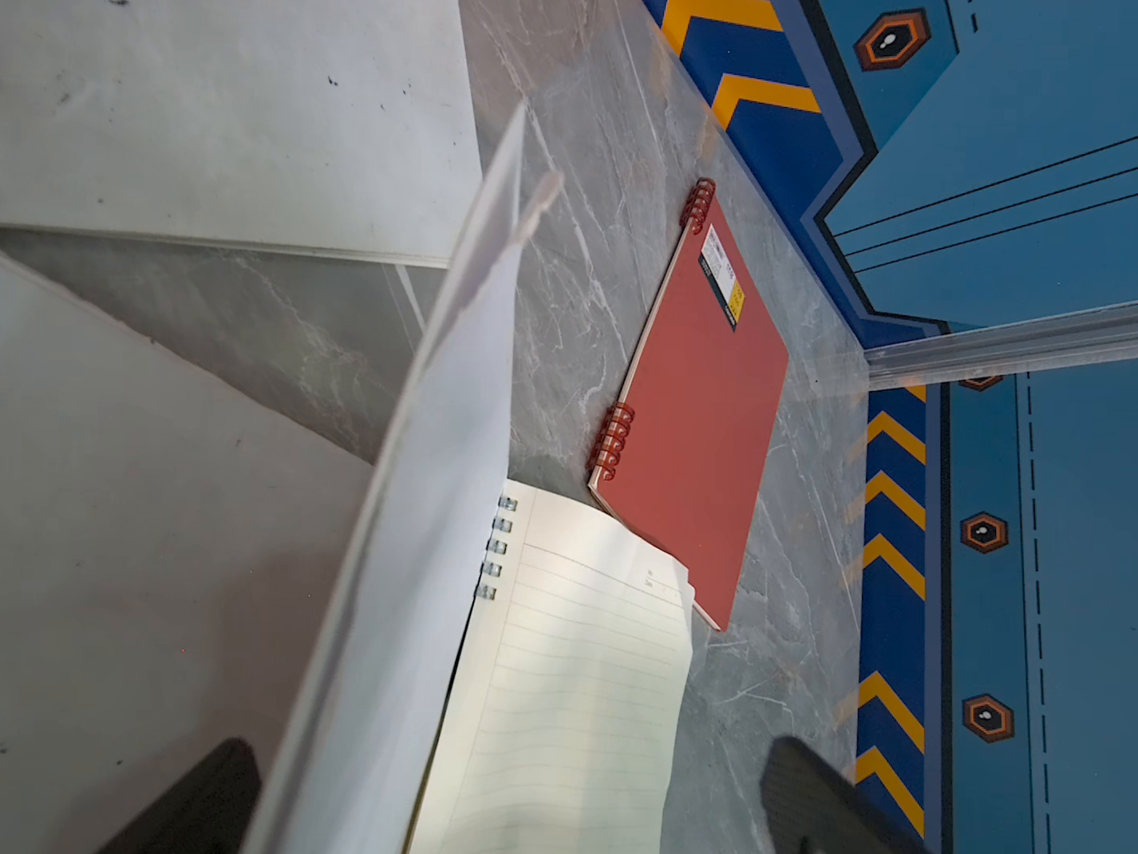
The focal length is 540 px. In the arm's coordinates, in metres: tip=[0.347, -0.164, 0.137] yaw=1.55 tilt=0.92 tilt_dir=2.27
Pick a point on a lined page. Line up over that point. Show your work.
Lined page: pixel (534, 843)
Going straight down, the gripper lands at: (267, 648)
Gap right in the picture: about 0.125 m
Gap up in the picture: about -0.105 m
Picture right, in the arm's axes = (cos(yaw), sin(yaw)) = (cos(1.55), sin(1.55)) = (0.021, 1.000)
Picture up, in the arm's axes = (-sin(yaw), cos(yaw)) = (-1.000, 0.021)
Move = gap right * picture right + gap up * picture up = 0.125 * (0.021, 1.000) + (-0.105) * (-1.000, 0.021) = (0.108, 0.123) m
Goal = tip + move = (0.347, -0.164) + (0.108, 0.123) = (0.455, -0.041) m
Length of the move = sqrt(0.108^2 + 0.123^2) = 0.164 m
Lined up already (within 0.02 m)? 0.164 >= 0.02, so no
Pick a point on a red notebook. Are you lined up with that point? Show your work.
Red notebook: pixel (677, 457)
Going straight down, the gripper lands at: (267, 648)
Gap right in the picture: about 0.263 m
Gap up in the picture: about 0.076 m
Picture right, in the arm's axes = (cos(yaw), sin(yaw)) = (cos(1.55), sin(1.55)) = (0.021, 1.000)
Picture up, in the arm's axes = (-sin(yaw), cos(yaw)) = (-1.000, 0.021)
Move = gap right * picture right + gap up * picture up = 0.263 * (0.021, 1.000) + 0.076 * (-1.000, 0.021) = (-0.070, 0.265) m
Goal = tip + move = (0.347, -0.164) + (-0.070, 0.265) = (0.277, 0.101) m
Length of the move = sqrt((-0.070)^2 + 0.265^2) = 0.274 m
Lined up (within 0.02 m)? 0.274 >= 0.02, so no
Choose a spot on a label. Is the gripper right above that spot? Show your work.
Label: pixel (715, 261)
Going straight down, the gripper lands at: (267, 648)
Gap right in the picture: about 0.316 m
Gap up in the picture: about 0.220 m
Picture right, in the arm's axes = (cos(yaw), sin(yaw)) = (cos(1.55), sin(1.55)) = (0.021, 1.000)
Picture up, in the arm's axes = (-sin(yaw), cos(yaw)) = (-1.000, 0.021)
Move = gap right * picture right + gap up * picture up = 0.316 * (0.021, 1.000) + 0.220 * (-1.000, 0.021) = (-0.213, 0.321) m
Goal = tip + move = (0.347, -0.164) + (-0.213, 0.321) = (0.134, 0.157) m
Length of the move = sqrt((-0.213)^2 + 0.321^2) = 0.385 m
Lined up (within 0.02 m)? 0.385 >= 0.02, so no
